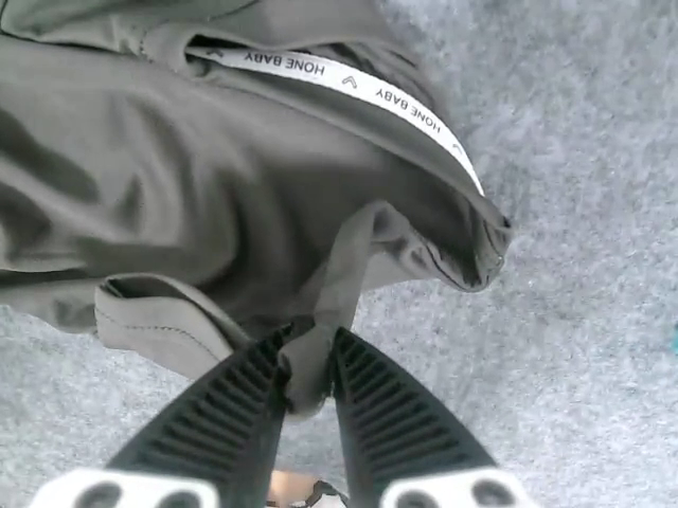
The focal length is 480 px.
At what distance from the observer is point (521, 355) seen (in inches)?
8.96

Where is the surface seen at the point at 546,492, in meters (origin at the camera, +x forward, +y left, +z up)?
(0.273, -0.112, -0.136)

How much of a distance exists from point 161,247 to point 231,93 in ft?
0.223

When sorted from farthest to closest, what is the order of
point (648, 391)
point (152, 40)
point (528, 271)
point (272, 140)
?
point (648, 391)
point (528, 271)
point (272, 140)
point (152, 40)

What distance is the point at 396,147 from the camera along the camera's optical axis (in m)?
0.160

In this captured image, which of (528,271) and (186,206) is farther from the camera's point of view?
(528,271)

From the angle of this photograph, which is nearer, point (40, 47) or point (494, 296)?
point (40, 47)

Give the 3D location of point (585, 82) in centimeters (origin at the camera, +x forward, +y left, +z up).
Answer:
(17.0, -8.4, 6.1)

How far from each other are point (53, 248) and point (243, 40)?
113 millimetres

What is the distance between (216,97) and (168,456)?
0.120 m

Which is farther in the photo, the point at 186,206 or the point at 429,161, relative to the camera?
the point at 186,206

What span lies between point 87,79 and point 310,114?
0.248 feet

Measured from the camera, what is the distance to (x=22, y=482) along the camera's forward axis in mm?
279

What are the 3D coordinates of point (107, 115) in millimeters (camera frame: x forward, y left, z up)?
(168, 85, 49)

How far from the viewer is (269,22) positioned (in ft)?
0.481

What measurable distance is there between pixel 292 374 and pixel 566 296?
147mm

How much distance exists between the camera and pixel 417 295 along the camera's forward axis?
21.4 centimetres

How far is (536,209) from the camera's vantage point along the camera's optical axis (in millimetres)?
193

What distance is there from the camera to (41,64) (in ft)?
0.519

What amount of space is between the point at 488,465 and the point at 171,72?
14.8cm

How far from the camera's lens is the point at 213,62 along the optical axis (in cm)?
15.3

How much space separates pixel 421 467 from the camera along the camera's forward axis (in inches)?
3.29

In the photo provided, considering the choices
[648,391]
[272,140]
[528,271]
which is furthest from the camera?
[648,391]
